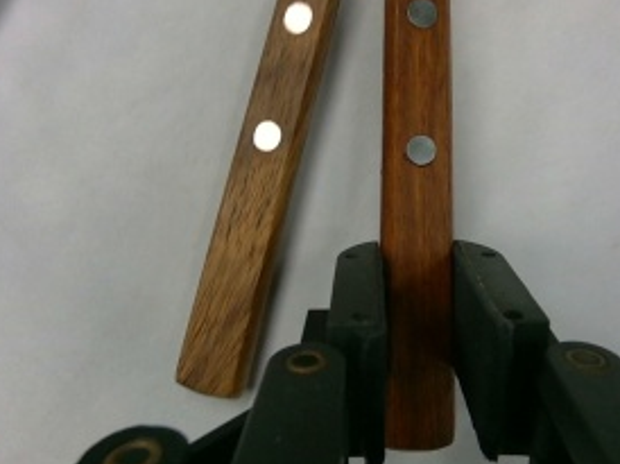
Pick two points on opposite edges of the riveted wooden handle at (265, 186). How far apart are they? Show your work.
Real size ≈ 1.4 cm
Edges: (229, 177), (289, 192)
Apparent size = √((289 − 229)² + (192 − 177)²) = 62 px
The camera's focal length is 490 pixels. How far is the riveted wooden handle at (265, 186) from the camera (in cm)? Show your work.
Depth = focal length × real size / apparent size = 490 × 1.4 / 62 = 11.1 cm
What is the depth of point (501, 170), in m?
0.119
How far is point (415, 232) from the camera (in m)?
0.091
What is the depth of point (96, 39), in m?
0.126
